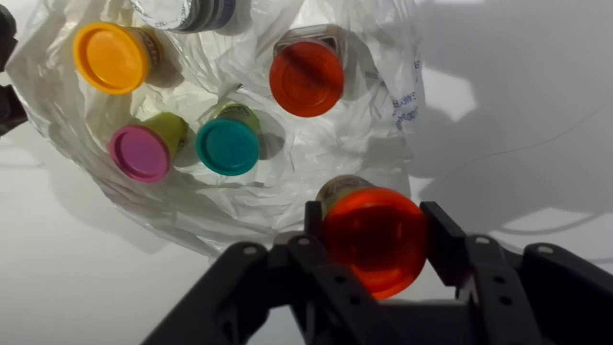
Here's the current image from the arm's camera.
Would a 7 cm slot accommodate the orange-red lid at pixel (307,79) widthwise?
yes
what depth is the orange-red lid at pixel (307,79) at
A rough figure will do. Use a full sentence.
The camera is separated from the orange-red lid at pixel (307,79) by 20 cm.
